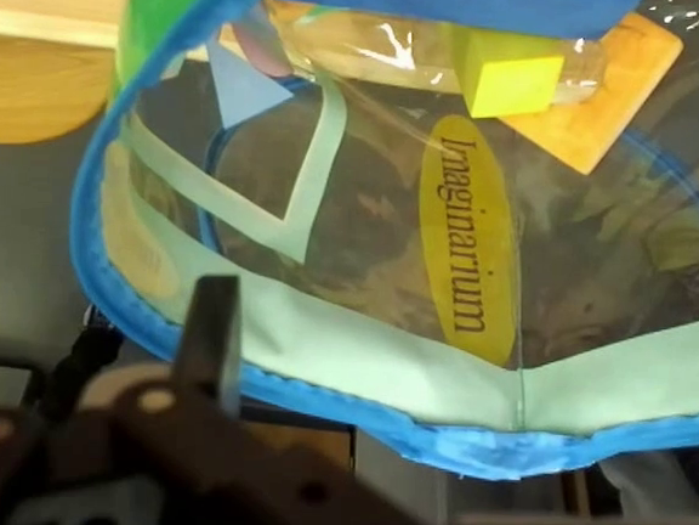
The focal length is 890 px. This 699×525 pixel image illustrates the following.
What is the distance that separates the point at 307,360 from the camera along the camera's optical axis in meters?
0.339

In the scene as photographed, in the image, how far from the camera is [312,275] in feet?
1.168

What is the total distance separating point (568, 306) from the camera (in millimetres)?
380

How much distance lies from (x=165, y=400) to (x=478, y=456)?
252 mm

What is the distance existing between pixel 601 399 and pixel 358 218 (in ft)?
0.404

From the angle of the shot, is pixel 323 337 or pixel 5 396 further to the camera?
pixel 5 396

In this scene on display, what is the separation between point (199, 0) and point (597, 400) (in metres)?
0.235

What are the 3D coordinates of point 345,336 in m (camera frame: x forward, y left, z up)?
(0.347, 0.002, -0.028)

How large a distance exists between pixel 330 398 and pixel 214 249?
0.071 meters

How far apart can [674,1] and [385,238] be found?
0.172m

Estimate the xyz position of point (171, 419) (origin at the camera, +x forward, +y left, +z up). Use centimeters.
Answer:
(11.0, 2.2, -1.9)

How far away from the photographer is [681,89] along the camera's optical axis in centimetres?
40.4

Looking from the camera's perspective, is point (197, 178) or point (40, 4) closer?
point (197, 178)

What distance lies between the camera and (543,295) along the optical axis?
387 millimetres

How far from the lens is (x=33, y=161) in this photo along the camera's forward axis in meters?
1.744

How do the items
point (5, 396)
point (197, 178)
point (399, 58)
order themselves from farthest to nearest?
1. point (5, 396)
2. point (399, 58)
3. point (197, 178)

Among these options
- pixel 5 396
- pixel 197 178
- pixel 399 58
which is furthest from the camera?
pixel 5 396

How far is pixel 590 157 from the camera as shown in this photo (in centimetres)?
41.3

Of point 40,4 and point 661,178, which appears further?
point 40,4

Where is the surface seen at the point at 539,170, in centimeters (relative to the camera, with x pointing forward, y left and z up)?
(42.0, -8.9, 4.3)

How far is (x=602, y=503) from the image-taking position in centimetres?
195.5

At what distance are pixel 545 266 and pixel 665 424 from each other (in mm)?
90

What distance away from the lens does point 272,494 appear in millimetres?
90
